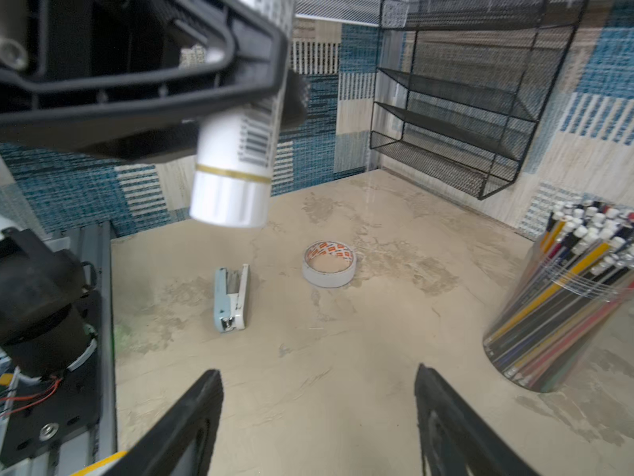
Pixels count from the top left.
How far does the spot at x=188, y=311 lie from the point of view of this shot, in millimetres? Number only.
380
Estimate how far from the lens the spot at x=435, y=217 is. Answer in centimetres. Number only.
60.1
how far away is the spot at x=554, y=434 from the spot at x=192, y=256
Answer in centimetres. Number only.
52.4
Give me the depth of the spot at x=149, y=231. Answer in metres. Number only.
0.534
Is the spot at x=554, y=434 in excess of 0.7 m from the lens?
no
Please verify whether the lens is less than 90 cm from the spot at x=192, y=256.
yes
